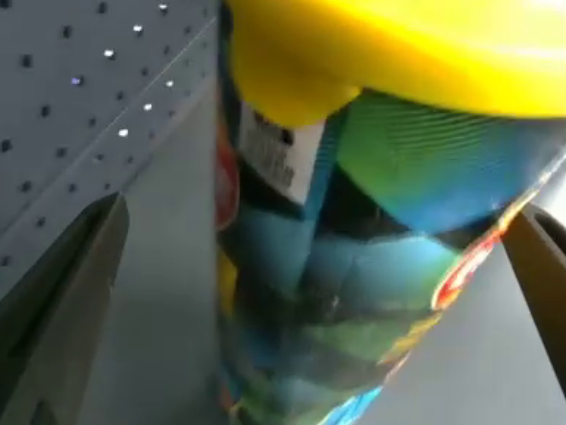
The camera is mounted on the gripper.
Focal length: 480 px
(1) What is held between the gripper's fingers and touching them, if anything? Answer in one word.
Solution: Nothing
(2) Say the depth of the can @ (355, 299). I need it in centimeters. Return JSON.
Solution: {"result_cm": 9.3}
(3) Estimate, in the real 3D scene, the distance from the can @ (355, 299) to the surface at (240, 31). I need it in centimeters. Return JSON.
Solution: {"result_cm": 5.4}
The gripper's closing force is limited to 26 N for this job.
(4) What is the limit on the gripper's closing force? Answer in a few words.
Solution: 26 N
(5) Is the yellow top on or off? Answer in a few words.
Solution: On, covering the top
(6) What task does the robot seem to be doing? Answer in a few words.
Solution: Reaching to grasp a container
